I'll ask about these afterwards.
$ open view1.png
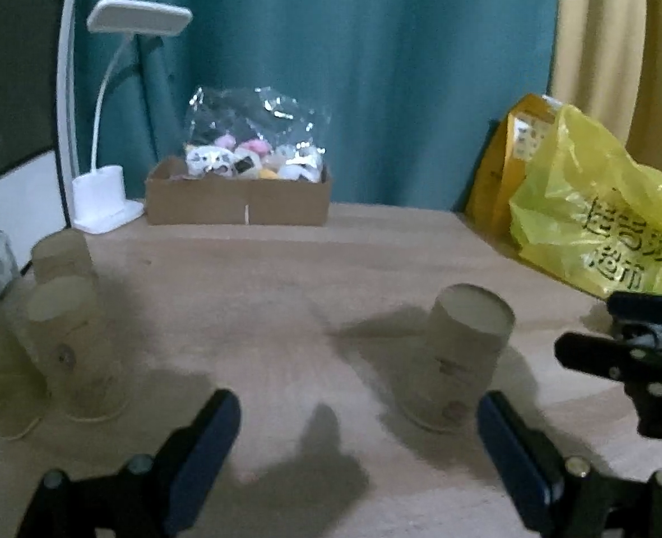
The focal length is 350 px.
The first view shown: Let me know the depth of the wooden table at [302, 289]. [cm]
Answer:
34.2 cm
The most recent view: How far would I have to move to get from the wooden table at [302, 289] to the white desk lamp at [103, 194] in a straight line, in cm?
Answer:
34.8 cm
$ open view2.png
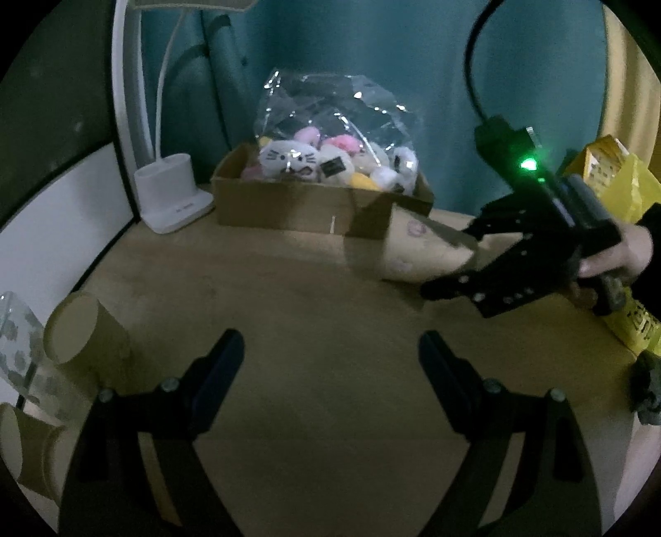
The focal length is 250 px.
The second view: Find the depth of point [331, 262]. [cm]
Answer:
26.7 cm
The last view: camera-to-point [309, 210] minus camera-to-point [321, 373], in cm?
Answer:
10.2 cm
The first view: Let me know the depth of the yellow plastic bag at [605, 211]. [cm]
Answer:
38.6 cm
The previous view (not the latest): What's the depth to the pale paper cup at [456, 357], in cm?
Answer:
18.6 cm
